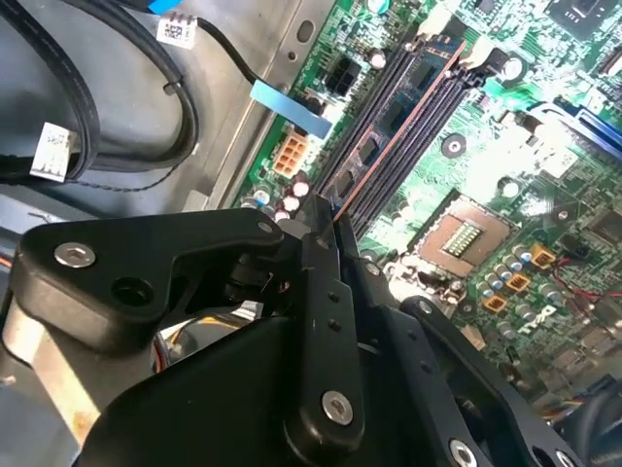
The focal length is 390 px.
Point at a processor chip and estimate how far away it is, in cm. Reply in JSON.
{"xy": [465, 233], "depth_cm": 20.7}
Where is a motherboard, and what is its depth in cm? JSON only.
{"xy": [469, 155], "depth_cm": 18.6}
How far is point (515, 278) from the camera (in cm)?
21.6
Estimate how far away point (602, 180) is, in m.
0.192
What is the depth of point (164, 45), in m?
0.173
